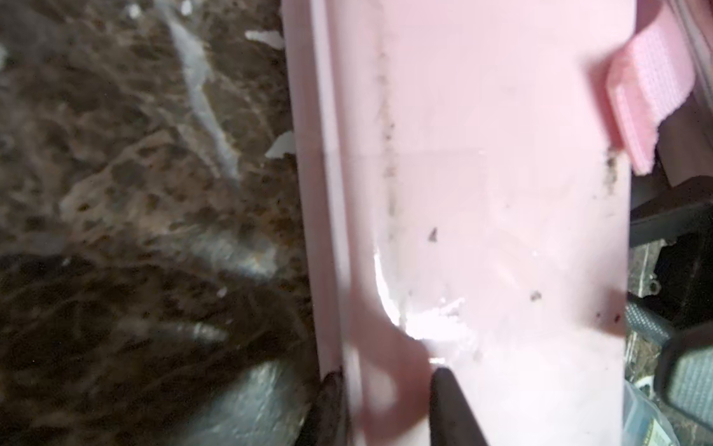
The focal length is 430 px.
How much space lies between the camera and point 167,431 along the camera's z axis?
10.3cm

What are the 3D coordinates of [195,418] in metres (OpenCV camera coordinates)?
(-0.035, 0.039, 0.105)

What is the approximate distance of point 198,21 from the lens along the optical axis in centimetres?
8.4

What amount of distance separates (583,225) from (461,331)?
43mm

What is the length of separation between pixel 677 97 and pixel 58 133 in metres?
0.143

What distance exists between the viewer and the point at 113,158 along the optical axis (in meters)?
0.082

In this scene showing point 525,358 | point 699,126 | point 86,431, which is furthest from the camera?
point 699,126

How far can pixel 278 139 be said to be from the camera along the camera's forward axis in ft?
0.326

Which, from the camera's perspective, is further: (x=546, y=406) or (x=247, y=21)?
(x=546, y=406)

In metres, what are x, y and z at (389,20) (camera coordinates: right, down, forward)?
(0.006, -0.036, 0.075)

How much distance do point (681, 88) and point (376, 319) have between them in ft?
0.331

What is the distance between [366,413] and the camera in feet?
0.310

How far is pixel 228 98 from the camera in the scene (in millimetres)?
91

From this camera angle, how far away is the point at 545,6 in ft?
0.286

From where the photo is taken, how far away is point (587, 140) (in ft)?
0.337

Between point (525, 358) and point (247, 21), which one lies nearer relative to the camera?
point (247, 21)

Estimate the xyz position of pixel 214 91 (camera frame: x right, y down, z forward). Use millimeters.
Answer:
(-30, -26, 89)

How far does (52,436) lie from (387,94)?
0.086m

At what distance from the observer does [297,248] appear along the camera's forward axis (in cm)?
10.9

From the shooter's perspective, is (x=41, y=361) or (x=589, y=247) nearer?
(x=41, y=361)

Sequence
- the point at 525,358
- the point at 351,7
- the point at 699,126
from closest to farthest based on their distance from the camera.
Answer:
the point at 351,7, the point at 525,358, the point at 699,126

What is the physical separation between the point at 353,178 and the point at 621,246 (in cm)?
8.5

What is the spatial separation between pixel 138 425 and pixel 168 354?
14 mm
